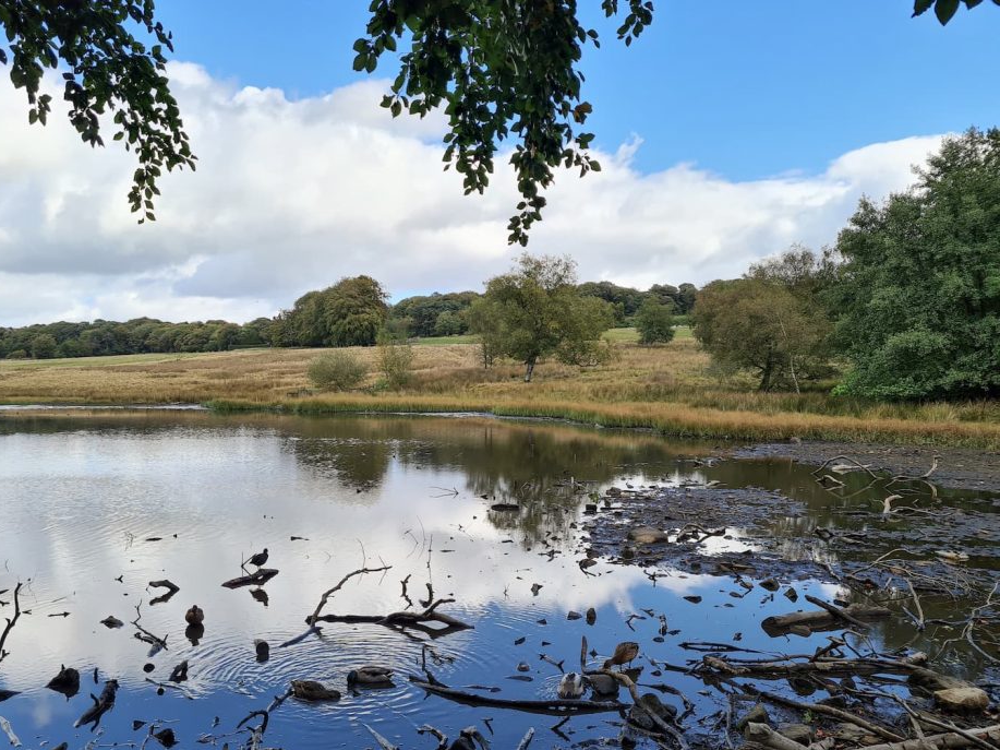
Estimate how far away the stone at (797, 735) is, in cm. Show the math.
Endpoints: (777, 728), (811, 741)
Physical size ≈ 29.3 cm
Size in pixels = √((811 - 777)² + (741 - 728)²) = 36 px
Focal length ≈ 700 px
Depth = focal length · physical size / size in pixels = 700 · 29.3 / 36 = 569.7 cm
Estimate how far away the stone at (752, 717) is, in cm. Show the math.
Endpoints: (736, 724), (768, 713)
Physical size ≈ 29.3 cm
Size in pixels = √((768 - 736)² + (724 - 713)²) = 34 px
Depth = focal length · physical size / size in pixels = 700 · 29.3 / 34 = 603.2 cm
